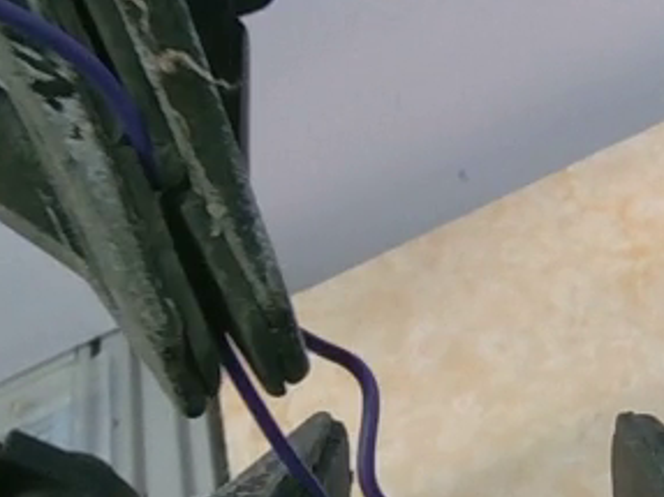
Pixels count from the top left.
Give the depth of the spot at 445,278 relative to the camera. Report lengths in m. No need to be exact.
The spot at 445,278 sits about 0.63 metres away.
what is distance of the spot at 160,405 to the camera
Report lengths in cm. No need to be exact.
I'd say 66 centimetres.
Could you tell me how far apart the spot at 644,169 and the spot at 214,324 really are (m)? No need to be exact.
Best guess: 0.58 metres.
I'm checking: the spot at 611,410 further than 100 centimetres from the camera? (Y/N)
N.
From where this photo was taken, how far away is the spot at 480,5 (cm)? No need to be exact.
Close to 66 centimetres.
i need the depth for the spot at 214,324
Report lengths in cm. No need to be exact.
Close to 10 centimetres.
